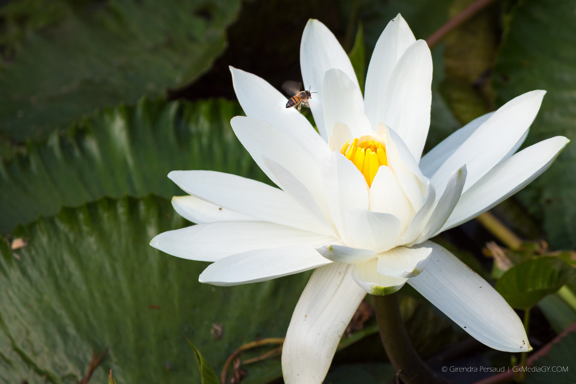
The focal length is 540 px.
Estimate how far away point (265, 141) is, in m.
0.22
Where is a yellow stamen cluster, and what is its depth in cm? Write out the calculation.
Position in the image: (366, 157)
Edge pixels: (346, 142), (378, 167)
Size in the image = √((378 − 346)² + (167 − 142)²) = 41 px
Real size ≈ 1.7 cm
Distance = focal length × real size / size in the image = 540 × 1.7 / 41 = 22.4 cm
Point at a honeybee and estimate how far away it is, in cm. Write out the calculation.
Position in the image: (296, 94)
Edge pixels: (286, 81), (309, 107)
Size in the image = √((309 − 286)² + (107 − 81)²) = 35 px
Real size ≈ 1.7 cm
Distance = focal length × real size / size in the image = 540 × 1.7 / 35 = 26.2 cm
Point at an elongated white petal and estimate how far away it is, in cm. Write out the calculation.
Position in the image: (232, 238)
Edge pixels: (150, 243), (333, 236)
Size in the image = √((333 − 150)² + (243 − 236)²) = 183 px
Real size ≈ 7.5 cm
Distance = focal length × real size / size in the image = 540 × 7.5 / 183 = 22.1 cm
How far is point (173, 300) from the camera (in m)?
0.27
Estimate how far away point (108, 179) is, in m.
0.33
